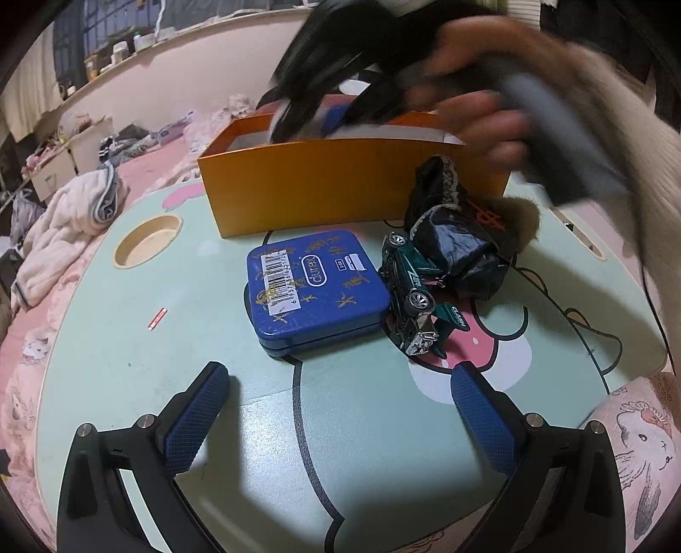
Point to an orange box. If it isn't there, say "N/A".
319,187
How far away from the viewer does the mint-green table seen at 128,340 sit? Report lengths in cm. Write numbers in words. If it isn't there, say "N/A".
twelve centimetres
How far does the blue tin lie from the point of view of this shot? Report lengths in cm. Write numbers in words. If it isn't there, say "N/A".
twelve centimetres
Where in the image can you see a black pouch? If it isn't there, say "N/A".
460,251
